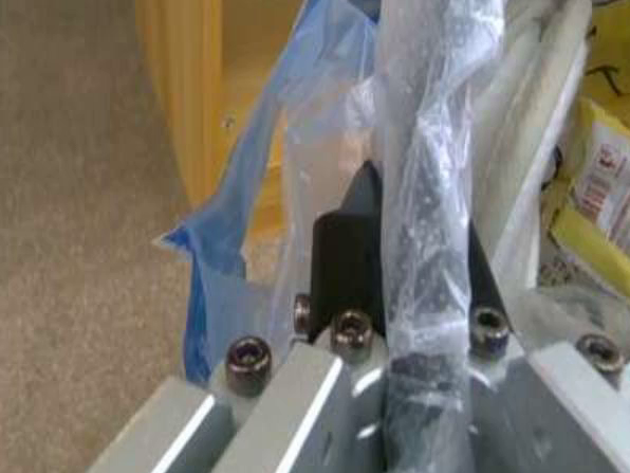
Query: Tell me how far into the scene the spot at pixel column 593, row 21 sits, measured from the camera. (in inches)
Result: About 7.0 in from the camera.
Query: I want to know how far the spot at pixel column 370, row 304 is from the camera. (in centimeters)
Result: Looks like 10.6 cm.
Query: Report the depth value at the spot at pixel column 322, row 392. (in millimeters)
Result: 84 mm, roughly.
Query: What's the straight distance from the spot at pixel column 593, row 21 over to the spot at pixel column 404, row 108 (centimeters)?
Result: It comes to 11.4 cm.
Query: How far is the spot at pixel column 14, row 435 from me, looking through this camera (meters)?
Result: I'd estimate 0.490 m.
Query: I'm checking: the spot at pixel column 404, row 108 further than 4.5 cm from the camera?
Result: Yes
